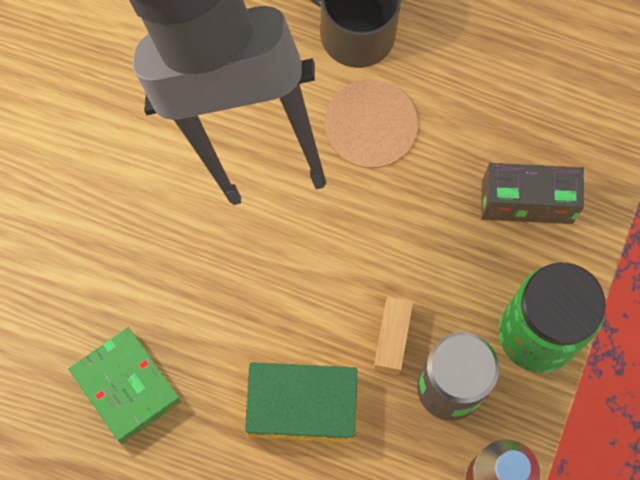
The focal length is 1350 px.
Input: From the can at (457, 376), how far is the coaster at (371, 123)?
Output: 0.32 m
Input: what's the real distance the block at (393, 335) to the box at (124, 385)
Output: 0.27 m
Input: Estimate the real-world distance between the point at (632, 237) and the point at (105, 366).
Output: 1.07 m
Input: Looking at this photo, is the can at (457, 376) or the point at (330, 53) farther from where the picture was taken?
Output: the point at (330, 53)
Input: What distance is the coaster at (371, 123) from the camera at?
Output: 1.42 m
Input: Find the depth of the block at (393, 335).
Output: 1.34 m
